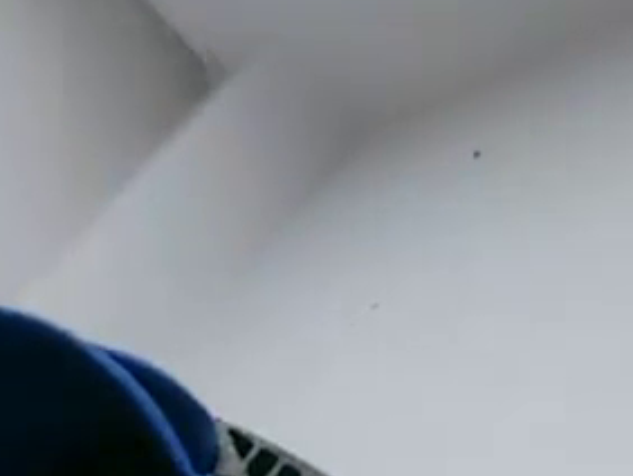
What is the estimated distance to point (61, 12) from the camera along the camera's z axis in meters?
1.456

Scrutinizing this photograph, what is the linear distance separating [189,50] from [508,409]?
1.033m

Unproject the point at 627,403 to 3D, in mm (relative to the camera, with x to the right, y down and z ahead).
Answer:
(171, 91, 570)

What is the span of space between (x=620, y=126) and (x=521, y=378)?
11.51 inches

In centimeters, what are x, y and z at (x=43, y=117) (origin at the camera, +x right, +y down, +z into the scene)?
(-38.7, -17.1, 143.5)

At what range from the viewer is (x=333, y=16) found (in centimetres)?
126.4

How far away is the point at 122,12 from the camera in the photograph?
1.501m

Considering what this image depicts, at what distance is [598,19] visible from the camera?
1.033 metres

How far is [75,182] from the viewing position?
1451mm

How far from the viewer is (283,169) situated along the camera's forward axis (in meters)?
1.367

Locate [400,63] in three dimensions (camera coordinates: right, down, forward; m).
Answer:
(0.102, -0.212, 1.255)

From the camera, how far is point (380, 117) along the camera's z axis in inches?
53.67

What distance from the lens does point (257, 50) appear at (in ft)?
4.617

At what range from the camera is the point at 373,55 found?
1269 millimetres
